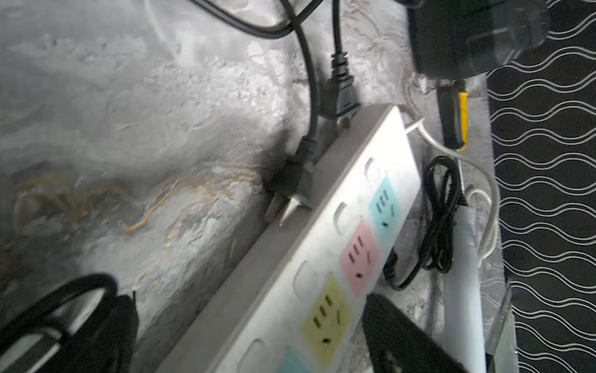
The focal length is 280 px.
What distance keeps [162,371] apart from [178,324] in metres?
0.018

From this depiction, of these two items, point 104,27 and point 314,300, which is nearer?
point 104,27

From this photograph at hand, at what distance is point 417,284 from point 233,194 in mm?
263

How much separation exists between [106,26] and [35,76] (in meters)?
0.032

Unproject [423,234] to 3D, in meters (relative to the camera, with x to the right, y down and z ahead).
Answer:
(0.135, 0.048, 0.349)

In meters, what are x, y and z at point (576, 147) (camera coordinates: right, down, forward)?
(0.464, -0.067, 0.560)

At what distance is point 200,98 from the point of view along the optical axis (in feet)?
0.432

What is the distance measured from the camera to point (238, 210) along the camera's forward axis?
15.5 centimetres

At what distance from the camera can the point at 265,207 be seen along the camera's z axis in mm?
169

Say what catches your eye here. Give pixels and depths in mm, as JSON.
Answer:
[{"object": "strip", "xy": [292, 307], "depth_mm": 144}]

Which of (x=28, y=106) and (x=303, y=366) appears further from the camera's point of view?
(x=303, y=366)

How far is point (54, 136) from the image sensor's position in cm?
8.9

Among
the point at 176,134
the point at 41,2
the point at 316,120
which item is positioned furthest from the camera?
the point at 316,120

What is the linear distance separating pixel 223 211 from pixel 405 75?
248 mm

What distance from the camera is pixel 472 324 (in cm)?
33.9

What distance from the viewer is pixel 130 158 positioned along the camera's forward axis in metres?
0.110

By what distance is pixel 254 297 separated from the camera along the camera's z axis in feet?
0.427

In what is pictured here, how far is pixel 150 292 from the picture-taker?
12.1 cm
